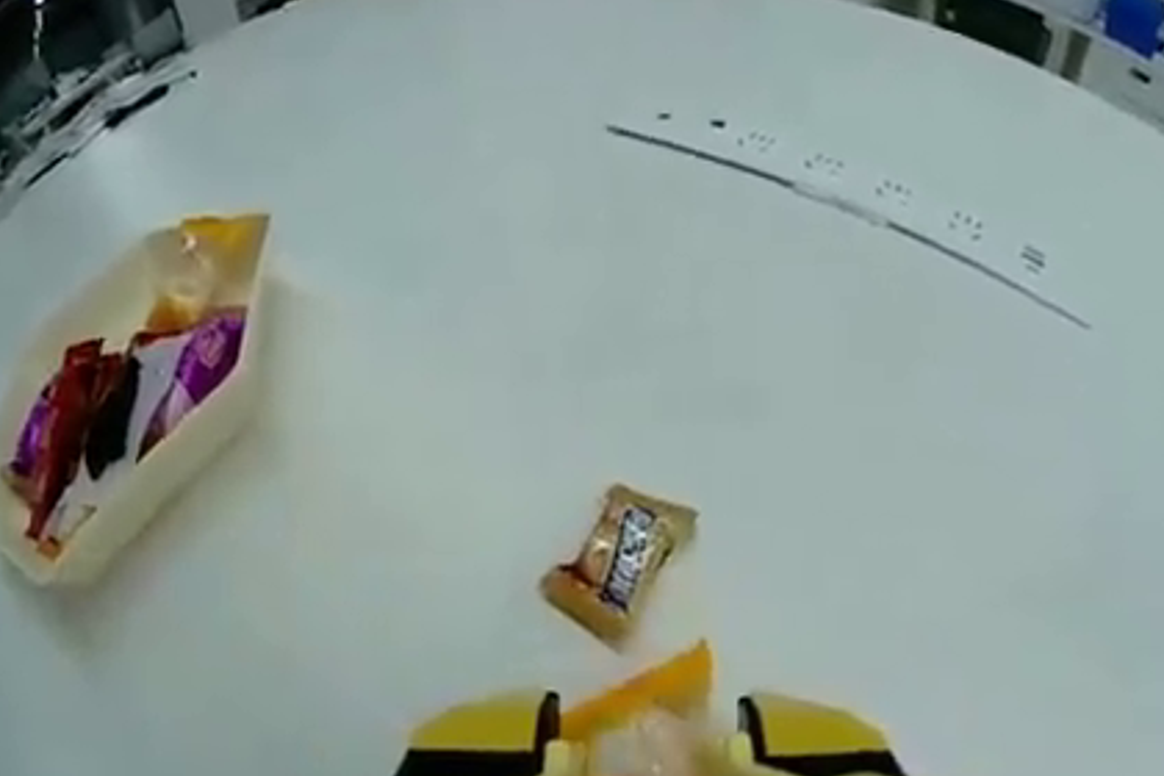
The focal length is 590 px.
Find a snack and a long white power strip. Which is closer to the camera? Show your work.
Snack: at (600, 588), depth ≈ 14.8 cm
Long white power strip: at (821, 175), depth ≈ 28.5 cm
Comparison: 14.8 < 28.5
Closer: snack
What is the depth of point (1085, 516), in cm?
16.2
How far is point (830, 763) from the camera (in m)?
0.07
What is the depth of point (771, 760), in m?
0.08
